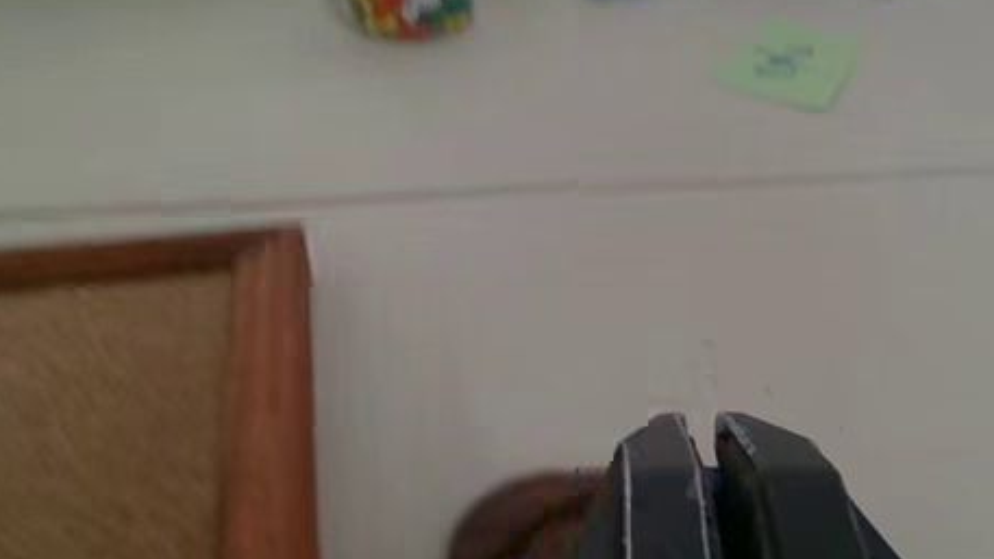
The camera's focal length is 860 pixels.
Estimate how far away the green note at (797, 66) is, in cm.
39.7
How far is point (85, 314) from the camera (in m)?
0.228
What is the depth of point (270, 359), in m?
0.214
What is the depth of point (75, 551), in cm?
17.2
